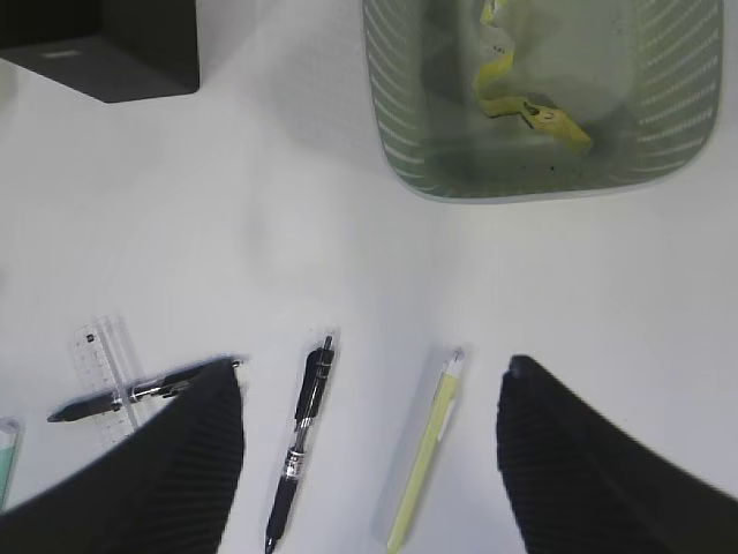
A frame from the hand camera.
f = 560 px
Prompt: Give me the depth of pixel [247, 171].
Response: I'd estimate 15.0 in.

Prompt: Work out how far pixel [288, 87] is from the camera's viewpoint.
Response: Around 14.8 in.

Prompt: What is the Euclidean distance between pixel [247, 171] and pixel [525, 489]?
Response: roughly 12.4 in

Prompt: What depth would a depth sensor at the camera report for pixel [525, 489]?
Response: Looks like 4.0 in.

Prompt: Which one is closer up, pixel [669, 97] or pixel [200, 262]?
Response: Pixel [669, 97] is nearer the lens.

